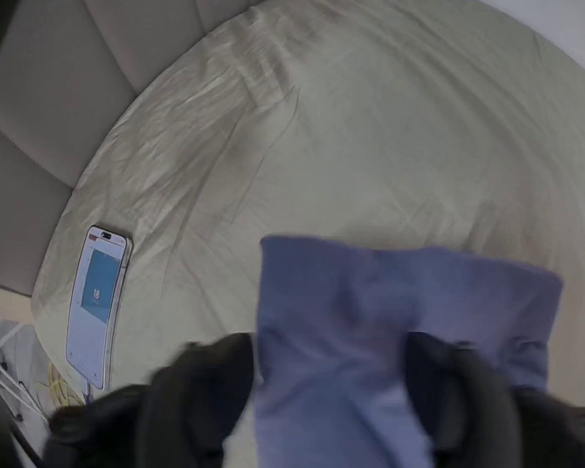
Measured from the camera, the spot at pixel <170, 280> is 7.1 inches away.
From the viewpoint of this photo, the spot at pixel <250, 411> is 5.6 inches away.
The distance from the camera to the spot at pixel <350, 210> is 7.0 inches.
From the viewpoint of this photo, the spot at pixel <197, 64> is 10.6 inches away.
